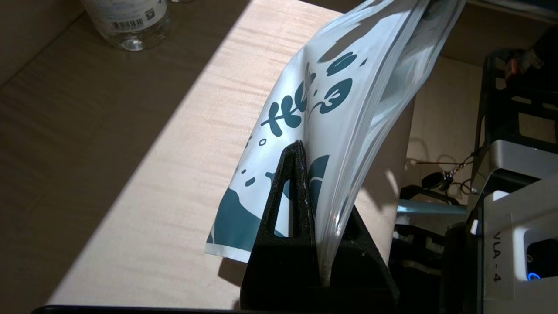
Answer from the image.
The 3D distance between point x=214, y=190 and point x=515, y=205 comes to 360 millimetres.
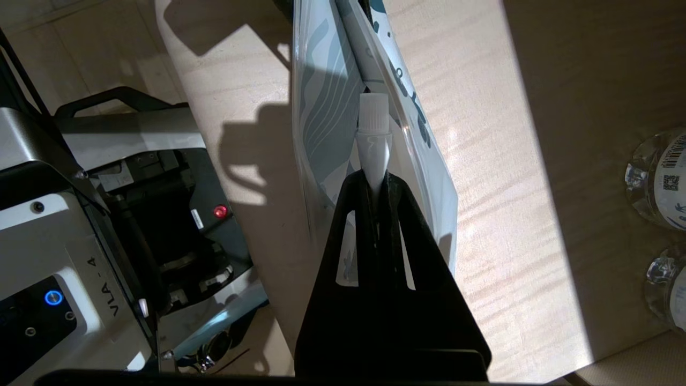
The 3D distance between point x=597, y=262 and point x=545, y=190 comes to 71 millimetres.
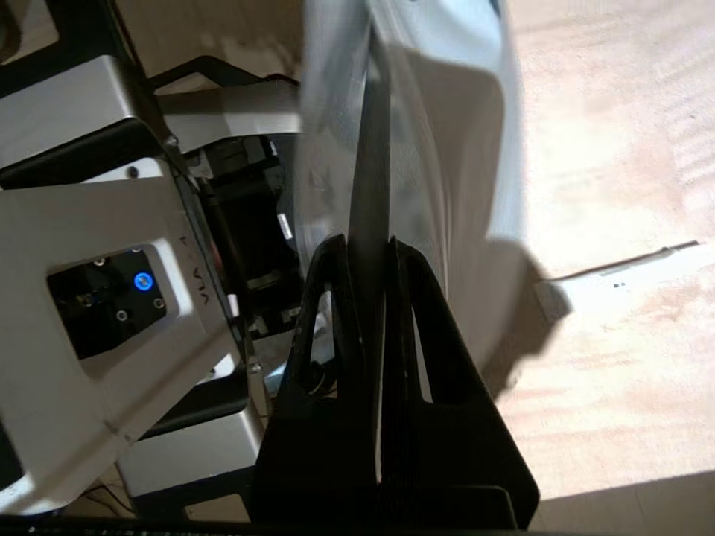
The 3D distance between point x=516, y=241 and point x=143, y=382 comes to 221 millimetres.
